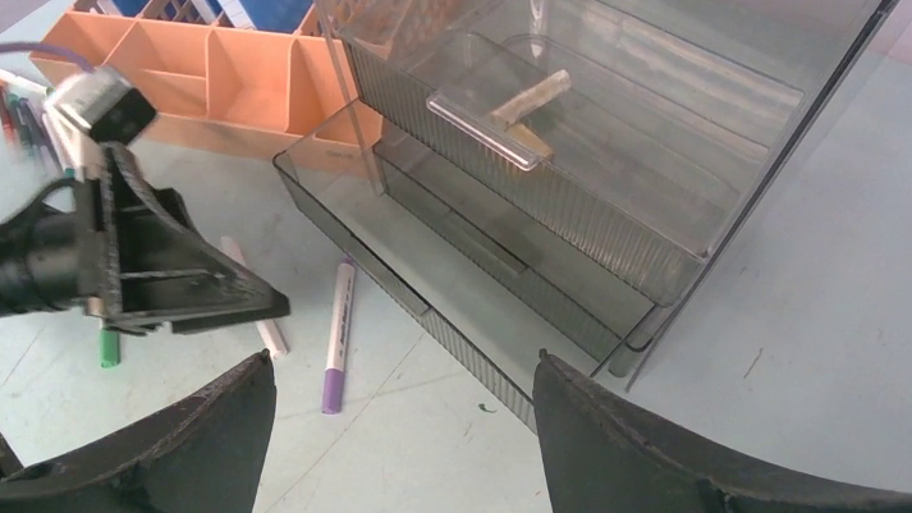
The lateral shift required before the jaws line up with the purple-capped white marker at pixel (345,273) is 4.7 centimetres left.
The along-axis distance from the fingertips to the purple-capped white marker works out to 20.6 centimetres.
